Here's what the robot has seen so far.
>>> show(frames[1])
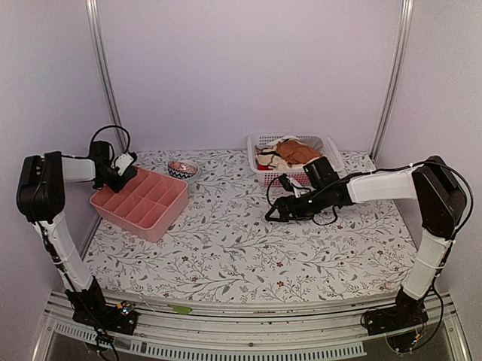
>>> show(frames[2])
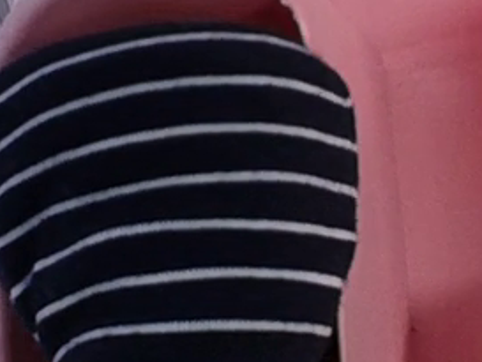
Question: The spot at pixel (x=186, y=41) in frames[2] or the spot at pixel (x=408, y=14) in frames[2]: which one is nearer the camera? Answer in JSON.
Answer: {"result": "spot at pixel (x=186, y=41) in frames[2]"}

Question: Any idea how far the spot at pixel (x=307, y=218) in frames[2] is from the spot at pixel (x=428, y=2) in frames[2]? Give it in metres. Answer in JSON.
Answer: {"result_m": 0.073}

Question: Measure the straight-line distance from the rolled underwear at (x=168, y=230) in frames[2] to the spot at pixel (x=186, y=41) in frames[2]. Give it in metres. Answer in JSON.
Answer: {"result_m": 0.024}

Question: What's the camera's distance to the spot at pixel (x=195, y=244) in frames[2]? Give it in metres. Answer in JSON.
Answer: {"result_m": 0.071}

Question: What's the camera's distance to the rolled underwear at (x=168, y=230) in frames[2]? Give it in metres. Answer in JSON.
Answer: {"result_m": 0.071}

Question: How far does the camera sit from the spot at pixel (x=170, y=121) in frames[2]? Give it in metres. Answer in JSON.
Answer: {"result_m": 0.072}

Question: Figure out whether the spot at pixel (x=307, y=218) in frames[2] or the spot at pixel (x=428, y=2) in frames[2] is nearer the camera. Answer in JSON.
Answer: {"result": "spot at pixel (x=307, y=218) in frames[2]"}

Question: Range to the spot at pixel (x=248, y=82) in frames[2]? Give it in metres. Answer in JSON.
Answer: {"result_m": 0.074}

